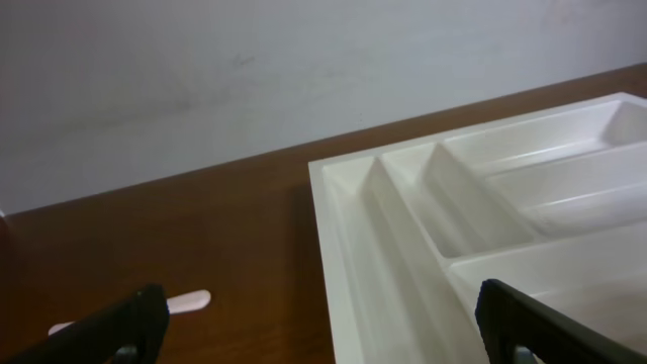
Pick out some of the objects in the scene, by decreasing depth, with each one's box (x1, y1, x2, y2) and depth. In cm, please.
white cutlery tray: [309, 93, 647, 364]; 35.2 cm
white plastic spoon: [48, 290, 211, 336]; 32.6 cm

